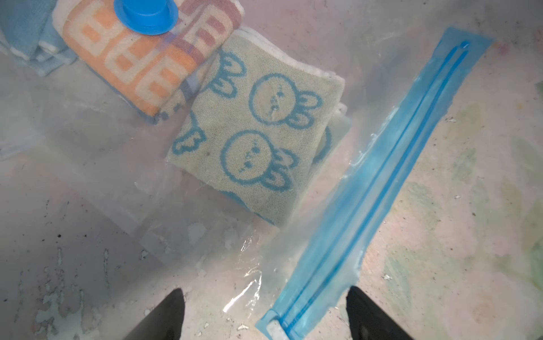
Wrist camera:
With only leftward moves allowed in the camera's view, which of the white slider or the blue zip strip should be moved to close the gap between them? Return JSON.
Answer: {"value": "the blue zip strip"}
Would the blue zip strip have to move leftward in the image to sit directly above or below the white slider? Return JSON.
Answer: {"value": "yes"}
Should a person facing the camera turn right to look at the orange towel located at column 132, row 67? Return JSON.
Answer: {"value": "yes"}
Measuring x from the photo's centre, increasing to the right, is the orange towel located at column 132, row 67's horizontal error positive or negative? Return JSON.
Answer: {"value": "negative"}
